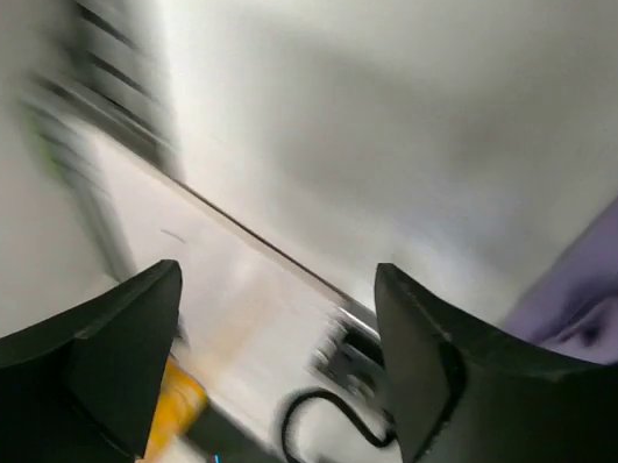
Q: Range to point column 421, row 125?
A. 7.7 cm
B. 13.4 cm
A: B.
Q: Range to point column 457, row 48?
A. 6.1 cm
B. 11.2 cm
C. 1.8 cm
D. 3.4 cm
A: B.
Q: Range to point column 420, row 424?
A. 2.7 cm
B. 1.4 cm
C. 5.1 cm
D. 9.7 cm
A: D.
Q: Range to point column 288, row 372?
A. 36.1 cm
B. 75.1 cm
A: A.
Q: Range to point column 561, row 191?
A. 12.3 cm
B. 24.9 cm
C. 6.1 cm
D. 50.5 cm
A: A.
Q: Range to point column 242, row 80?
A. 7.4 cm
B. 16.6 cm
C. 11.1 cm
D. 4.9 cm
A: B.
